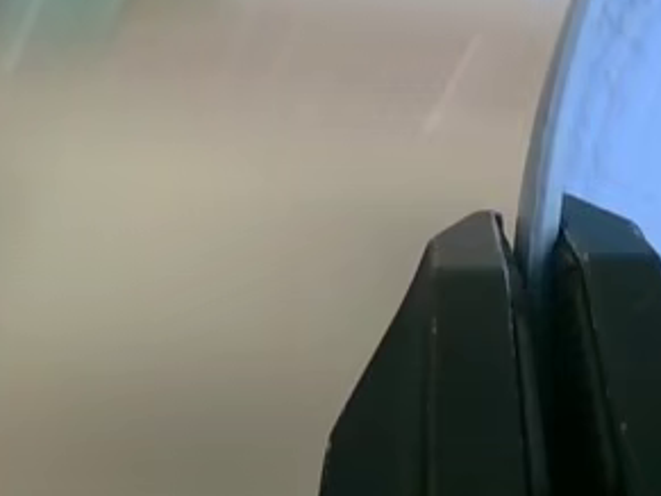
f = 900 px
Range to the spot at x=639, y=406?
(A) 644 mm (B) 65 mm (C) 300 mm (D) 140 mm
(B) 65 mm
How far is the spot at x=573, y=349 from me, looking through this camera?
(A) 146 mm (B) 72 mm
(B) 72 mm
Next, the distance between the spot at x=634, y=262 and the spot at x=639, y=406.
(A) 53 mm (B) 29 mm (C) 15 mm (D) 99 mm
(C) 15 mm
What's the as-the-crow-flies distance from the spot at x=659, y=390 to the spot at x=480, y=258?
20 mm.
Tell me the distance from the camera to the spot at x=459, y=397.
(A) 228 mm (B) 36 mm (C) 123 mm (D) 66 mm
(D) 66 mm
